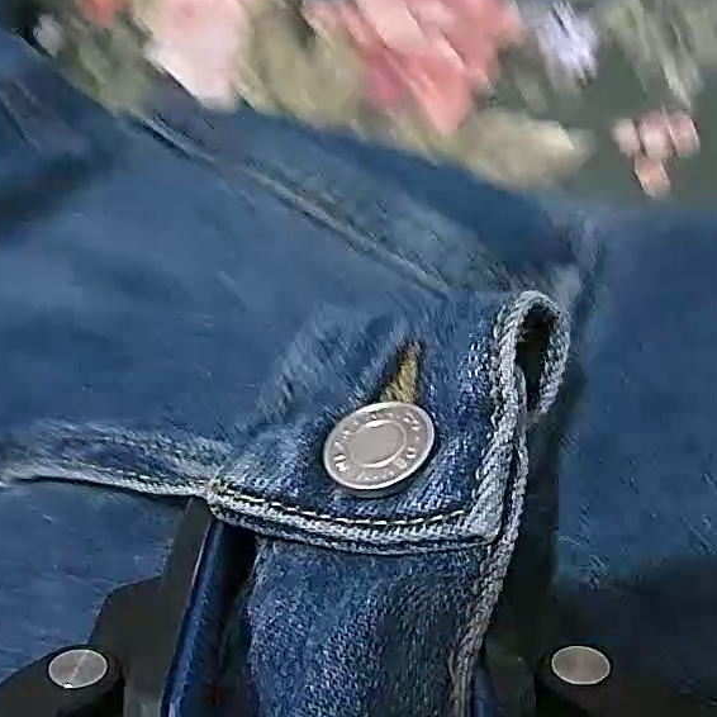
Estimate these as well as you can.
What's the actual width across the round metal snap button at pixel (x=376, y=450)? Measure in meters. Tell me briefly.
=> The round metal snap button at pixel (x=376, y=450): about 0.016 m.
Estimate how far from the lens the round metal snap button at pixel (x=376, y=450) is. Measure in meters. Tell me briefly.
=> Looks like 0.110 m.
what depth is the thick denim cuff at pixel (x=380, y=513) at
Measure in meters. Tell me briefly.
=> Estimated at 0.102 m.
